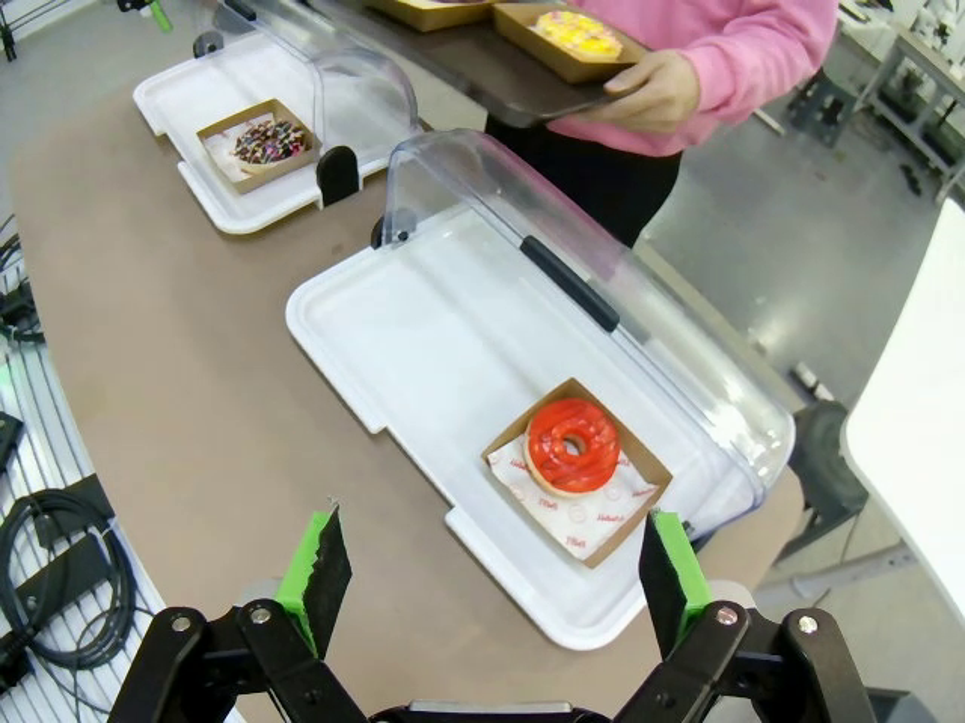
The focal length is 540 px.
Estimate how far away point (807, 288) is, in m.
2.072
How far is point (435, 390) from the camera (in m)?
0.533
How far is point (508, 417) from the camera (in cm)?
53.3
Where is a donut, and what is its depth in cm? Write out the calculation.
Pixel: (575, 422)
Endpoints: (572, 399), (572, 496)
Span in the image = 496 - 399 = 97 px
Real span ≈ 9.2 cm
Distance from the camera = focal length · real span / span in the image = 540 · 9.2 / 97 = 51.2 cm
